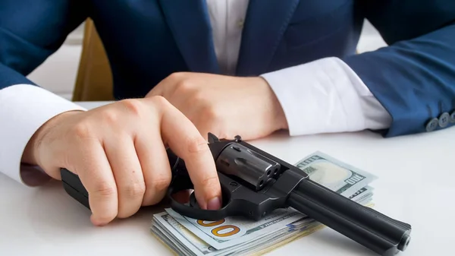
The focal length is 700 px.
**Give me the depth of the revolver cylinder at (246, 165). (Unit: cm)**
About 42.2 centimetres

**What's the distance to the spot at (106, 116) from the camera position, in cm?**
About 42.8 centimetres

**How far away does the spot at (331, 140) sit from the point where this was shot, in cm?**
About 52.8 centimetres

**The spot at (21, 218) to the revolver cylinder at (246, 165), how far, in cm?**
About 14.1 centimetres

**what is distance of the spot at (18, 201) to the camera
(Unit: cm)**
About 44.8 centimetres

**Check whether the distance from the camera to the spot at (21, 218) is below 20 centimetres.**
Nope

